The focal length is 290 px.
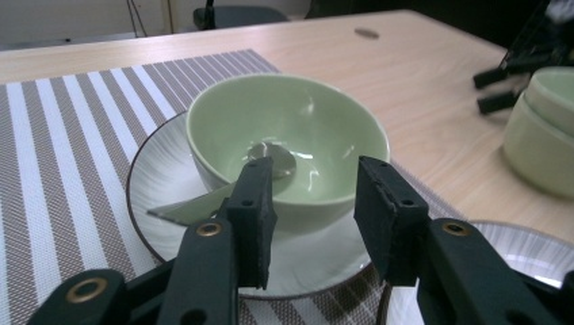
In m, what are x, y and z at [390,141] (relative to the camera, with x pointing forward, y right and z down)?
(0.308, 0.108, -0.022)

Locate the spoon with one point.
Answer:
[224, 194]

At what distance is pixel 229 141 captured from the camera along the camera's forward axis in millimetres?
216

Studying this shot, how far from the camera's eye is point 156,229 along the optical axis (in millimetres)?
174

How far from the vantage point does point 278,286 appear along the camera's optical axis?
16.6 cm

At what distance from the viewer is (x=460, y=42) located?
0.59m

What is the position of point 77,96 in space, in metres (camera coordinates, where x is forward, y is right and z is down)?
(0.289, -0.208, -0.065)

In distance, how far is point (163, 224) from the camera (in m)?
0.18

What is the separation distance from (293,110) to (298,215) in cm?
11.0

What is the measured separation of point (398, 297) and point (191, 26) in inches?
65.07

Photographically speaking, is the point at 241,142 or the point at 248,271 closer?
the point at 248,271

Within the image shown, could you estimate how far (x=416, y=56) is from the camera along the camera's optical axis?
49.6 centimetres

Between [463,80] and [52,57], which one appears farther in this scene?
[463,80]

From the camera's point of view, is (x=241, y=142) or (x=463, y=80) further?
(x=463, y=80)

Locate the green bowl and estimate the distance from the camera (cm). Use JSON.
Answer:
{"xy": [287, 138], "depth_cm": 24.0}

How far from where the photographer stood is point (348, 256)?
0.633ft

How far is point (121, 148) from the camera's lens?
24.6 centimetres

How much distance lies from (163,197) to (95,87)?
0.18m

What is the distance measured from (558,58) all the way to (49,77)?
22.38 inches
